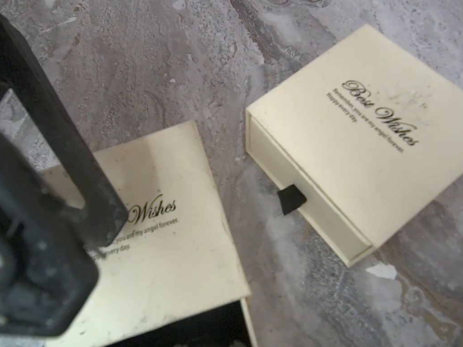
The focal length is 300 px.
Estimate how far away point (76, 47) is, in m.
0.224
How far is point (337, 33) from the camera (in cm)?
20.2
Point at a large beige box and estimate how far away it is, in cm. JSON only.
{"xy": [368, 132], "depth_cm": 13.0}
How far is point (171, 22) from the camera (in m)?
0.223
